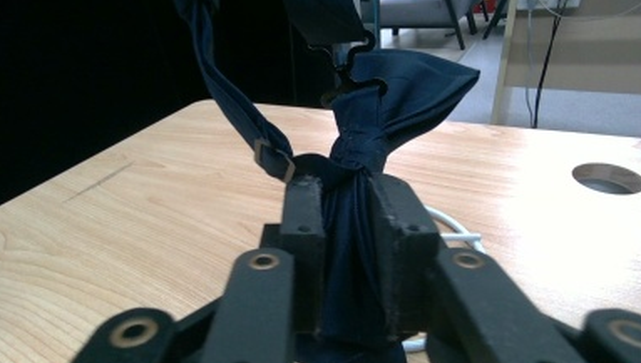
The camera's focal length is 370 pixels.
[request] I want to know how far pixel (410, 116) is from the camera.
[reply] 12.2 cm
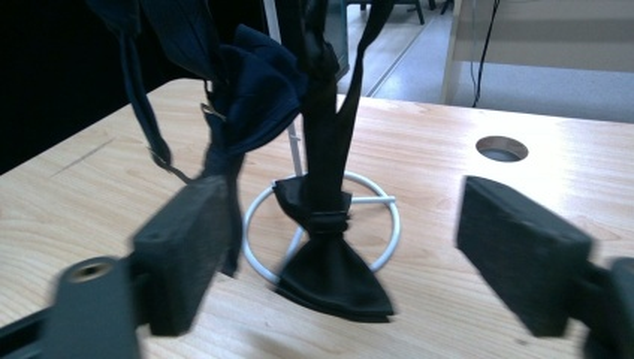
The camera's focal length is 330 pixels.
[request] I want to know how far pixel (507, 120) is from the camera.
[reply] 38.2 cm
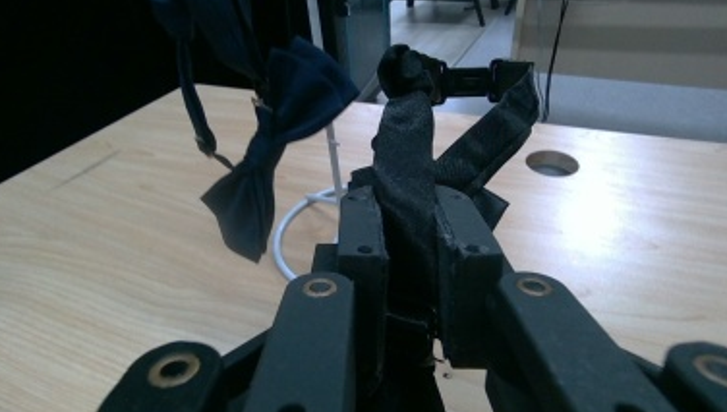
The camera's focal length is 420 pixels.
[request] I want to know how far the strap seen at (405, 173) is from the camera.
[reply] 9.7 cm
